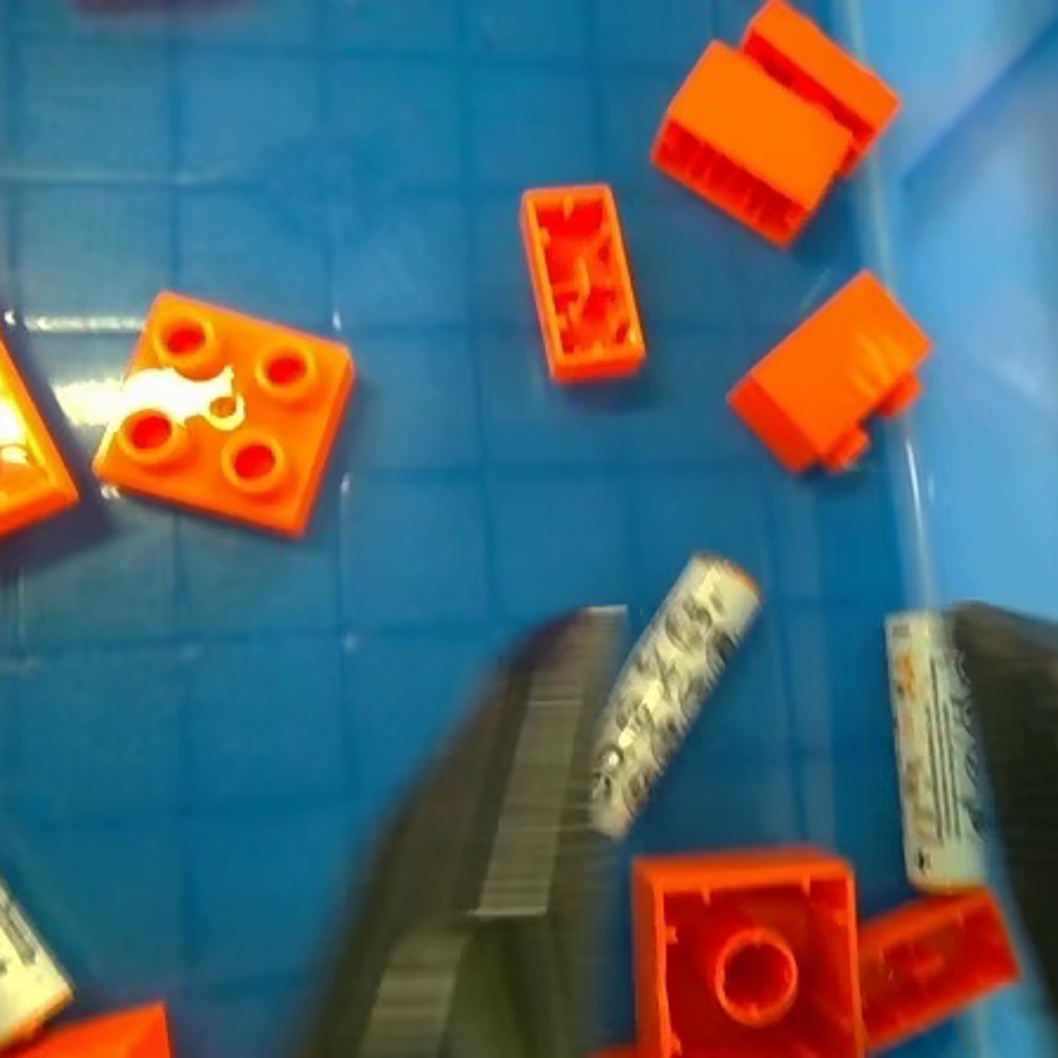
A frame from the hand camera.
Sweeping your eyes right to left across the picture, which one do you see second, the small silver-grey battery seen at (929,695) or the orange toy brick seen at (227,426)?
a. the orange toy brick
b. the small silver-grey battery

a

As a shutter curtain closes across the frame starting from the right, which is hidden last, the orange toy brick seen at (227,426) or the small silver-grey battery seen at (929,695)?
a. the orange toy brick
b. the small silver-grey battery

a

